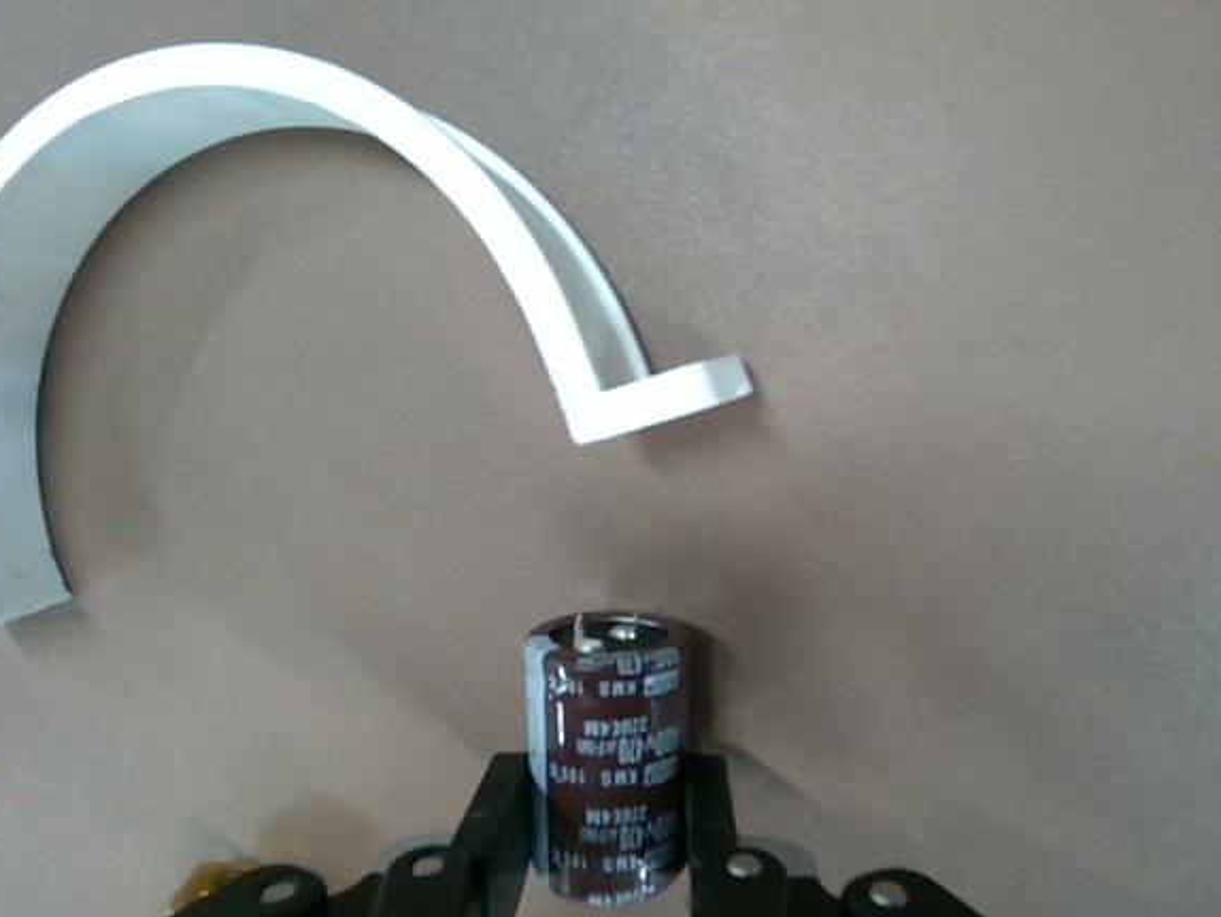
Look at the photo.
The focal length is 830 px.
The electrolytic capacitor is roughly 2.8 cm across.
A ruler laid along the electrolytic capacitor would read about 5.1 cm.
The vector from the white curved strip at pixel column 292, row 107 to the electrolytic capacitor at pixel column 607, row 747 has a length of 13.1 cm.
